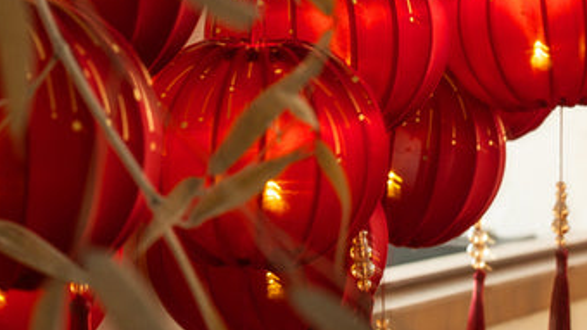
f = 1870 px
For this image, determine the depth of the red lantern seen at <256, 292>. It's roughly 1.22m from the lens.
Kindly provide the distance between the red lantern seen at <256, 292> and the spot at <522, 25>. Just about 0.40m.
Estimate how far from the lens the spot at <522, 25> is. About 1.51m.
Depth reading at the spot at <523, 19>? About 1.51m.
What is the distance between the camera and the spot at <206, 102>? 1.18m or so.
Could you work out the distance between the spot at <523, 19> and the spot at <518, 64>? About 0.04m apart.
